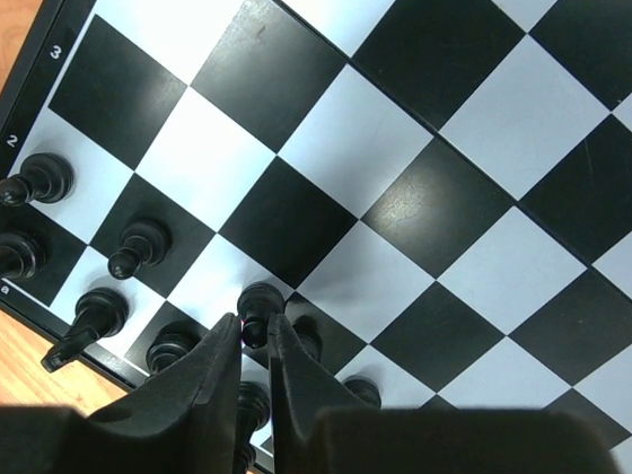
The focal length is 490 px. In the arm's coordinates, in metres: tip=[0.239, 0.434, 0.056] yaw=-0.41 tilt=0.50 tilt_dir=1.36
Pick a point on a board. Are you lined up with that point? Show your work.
Board: pixel (453, 160)
Where the gripper would land: (258, 310)
Error right in the image ≈ 0.055 m
Error up in the image ≈ 0.049 m
Image right, in the arm's axes = (cos(yaw), sin(yaw)) = (cos(-0.41), sin(-0.41)) = (0.917, -0.399)
Image up, in the arm's axes = (-sin(yaw), cos(yaw)) = (0.399, 0.917)
Move = error right * image right + error up * image up = 0.055 * (0.917, -0.399) + 0.049 * (0.399, 0.917) = (0.070, 0.023) m
Target = tip + move = (0.239, 0.434) + (0.070, 0.023) = (0.309, 0.457) m
Distance to move = sqrt(0.070^2 + 0.023^2) = 0.074 m
Lined up (within 0.02 m)? 0.074 >= 0.02, so no
